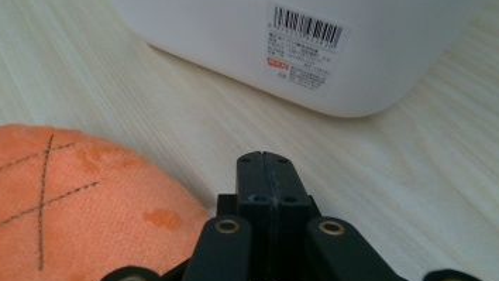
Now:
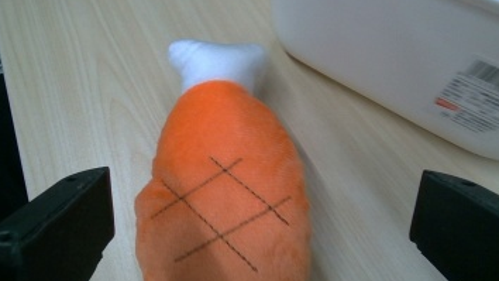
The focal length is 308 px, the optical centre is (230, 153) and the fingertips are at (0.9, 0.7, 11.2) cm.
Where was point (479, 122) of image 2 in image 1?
[309, 76]
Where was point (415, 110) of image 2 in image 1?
[259, 77]
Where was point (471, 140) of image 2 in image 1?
[315, 99]
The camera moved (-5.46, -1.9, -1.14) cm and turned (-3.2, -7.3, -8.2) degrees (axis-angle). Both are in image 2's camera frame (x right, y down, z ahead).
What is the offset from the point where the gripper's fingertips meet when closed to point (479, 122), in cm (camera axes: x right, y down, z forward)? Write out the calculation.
Match in image 1: (309, 76)
Lens distortion: small
With the camera's turn undone = (309, 76) rotated by (3.2, 7.3, 8.2) degrees = (366, 69)
Disparity in x = 366 − 479 = -113 px
Pixels from centre = 366 − 230 = 136 px
Depth = (focal length × move right − pixels from centre × move ahead) / disparity = (308 × (-5.46) − 136 × (-1.14)) / (-113) = (-1681.68 − (-155.04)) / (-113) = -1526.64 / (-113) = 13.5 cm
Right of the camera ≈ 11.1 cm
Down from the camera ≈ -1.4 cm
Offset = (right, down, depth) − fingertips = (11.1, -1.4, 13.5) − (0.9, 0.7, 11.2) = (10.2, -2.1, 2.3) cm
Would closing now pinch that exact spot? no
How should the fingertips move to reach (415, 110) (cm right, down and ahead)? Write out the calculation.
Match in image 1: (259, 77)
Lens distortion: small
With the camera's turn undone = (259, 77) rotated by (3.2, 7.3, 8.2) degrees = (312, 65)
Disparity in x = 312 − 415 = -103 px
Pixels from centre = 312 − 230 = 82 px
Depth = (focal length × move right − pixels from centre × move ahead) / disparity = (308 × (-5.46) − 82 × (-1.14)) / (-103) = (-1681.68 − (-93.48)) / (-103) = -1588.2 / (-103) = 15.4 cm
Right of the camera = (x − centre x) × depth / focal length = (415 − 230) × 15.4 / 308 = 9.2 cm
Down from the camera = (y − centre y) × depth / focal length = (110 − 153) × 15.4 / 308 = -2.2 cm
Offset = (right, down, depth) − fingertips = (9.2, -2.2, 15.4) − (0.9, 0.7, 11.2) = (8.3, -2.9, 4.2) cm
Would closing now pinch that exact spot? no
